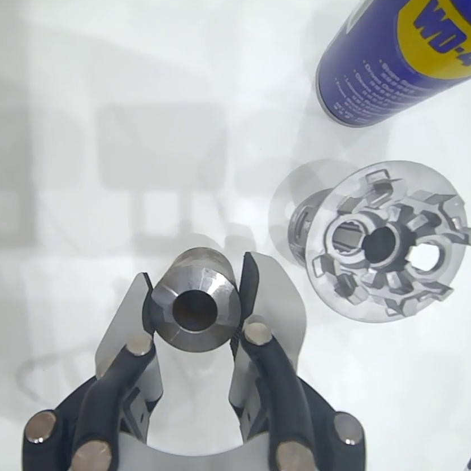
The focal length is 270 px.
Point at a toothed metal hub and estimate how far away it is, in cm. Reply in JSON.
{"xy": [389, 247], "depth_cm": 10.1}
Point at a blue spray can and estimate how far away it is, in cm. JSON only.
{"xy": [418, 39], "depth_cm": 6.7}
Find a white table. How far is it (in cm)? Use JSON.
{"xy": [78, 106], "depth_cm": 14.0}
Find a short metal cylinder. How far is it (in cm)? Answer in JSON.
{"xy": [195, 312], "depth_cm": 10.3}
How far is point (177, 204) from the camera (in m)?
0.151
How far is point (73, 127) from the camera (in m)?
0.143
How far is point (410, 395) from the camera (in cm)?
17.3
